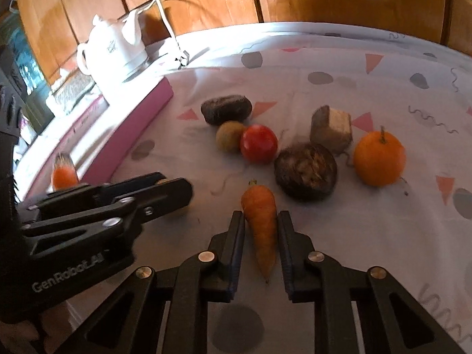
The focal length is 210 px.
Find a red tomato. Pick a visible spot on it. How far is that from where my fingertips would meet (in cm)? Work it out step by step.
Where the fingertips would meet: pixel (262, 218), depth ≈ 12.9 cm
Red tomato: pixel (258, 140), depth ≈ 15.0 cm
Forward = object depth - fingertip depth = 15.0 - 12.9 = 2.1 cm
Right of the fingertips ≈ -0.3 cm
Down from the fingertips ≈ -5.2 cm
Distance = sqrt(forward^2 + right^2 + down^2) = sqrt(2.1^2 + (-0.3)^2 + (-5.2)^2) = 5.6 cm
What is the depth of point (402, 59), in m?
0.198
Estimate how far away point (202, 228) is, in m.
0.130
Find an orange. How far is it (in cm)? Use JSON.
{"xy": [379, 155], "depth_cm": 11.6}
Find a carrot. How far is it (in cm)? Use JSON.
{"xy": [258, 202], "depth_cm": 11.9}
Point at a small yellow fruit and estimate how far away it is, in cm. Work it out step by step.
Location: (230, 132)
Opposite edges: (225, 151), (234, 121)
Apparent size = sqrt((234 - 225)^2 + (151 - 121)^2) = 31 px
True size ≈ 2.5 cm
Distance from the camera = focal length * true size / apparent size = 210 * 2.5 / 31 = 16.9 cm
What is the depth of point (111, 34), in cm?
29.7
